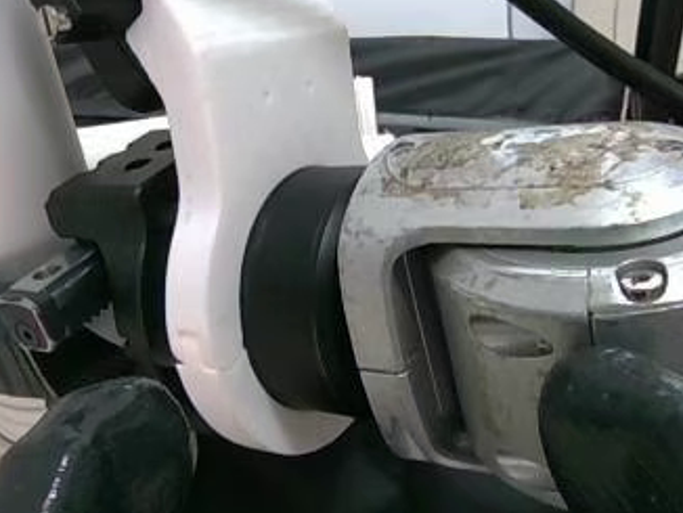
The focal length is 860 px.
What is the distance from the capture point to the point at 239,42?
0.450 feet

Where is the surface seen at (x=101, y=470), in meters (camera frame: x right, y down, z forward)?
(-0.022, 0.019, 0.075)

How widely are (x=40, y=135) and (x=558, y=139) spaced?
0.112 m

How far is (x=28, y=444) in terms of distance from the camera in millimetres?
78

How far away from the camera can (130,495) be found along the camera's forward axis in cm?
8.1

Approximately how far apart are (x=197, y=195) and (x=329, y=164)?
0.093 ft

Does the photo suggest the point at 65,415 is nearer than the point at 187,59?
Yes

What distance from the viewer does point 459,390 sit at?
134 millimetres

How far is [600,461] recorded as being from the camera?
0.085 m

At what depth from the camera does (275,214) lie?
0.466 ft

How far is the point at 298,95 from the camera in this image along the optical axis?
149mm

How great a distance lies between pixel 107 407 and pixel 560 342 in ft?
0.203

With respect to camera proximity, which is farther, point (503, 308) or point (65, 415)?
point (503, 308)

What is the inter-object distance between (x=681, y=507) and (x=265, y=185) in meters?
0.091

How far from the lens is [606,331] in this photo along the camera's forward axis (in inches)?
4.48

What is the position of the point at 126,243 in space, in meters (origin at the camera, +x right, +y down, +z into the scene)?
(-0.038, -0.002, 0.148)

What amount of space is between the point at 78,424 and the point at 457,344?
64 mm

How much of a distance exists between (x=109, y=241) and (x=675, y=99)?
105 millimetres

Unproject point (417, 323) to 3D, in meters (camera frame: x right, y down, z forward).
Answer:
(0.012, 0.010, 0.130)

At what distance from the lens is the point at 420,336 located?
13.0 cm

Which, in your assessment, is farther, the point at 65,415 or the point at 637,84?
the point at 637,84
